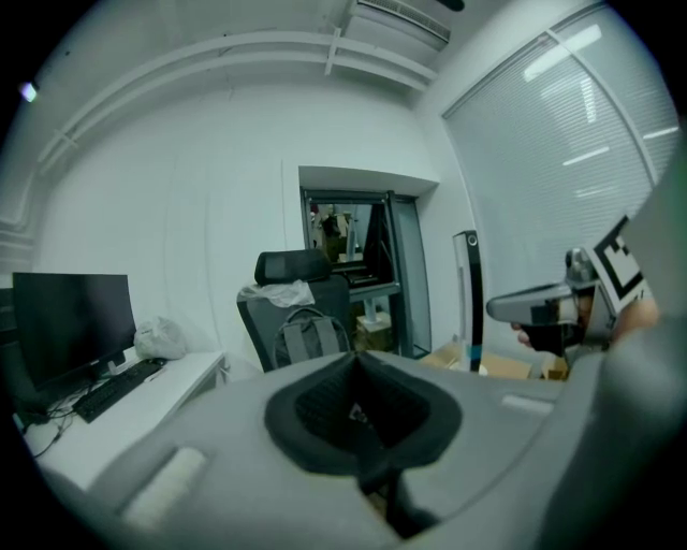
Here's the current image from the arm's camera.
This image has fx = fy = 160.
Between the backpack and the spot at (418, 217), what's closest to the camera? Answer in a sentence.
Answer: The backpack sits closer.
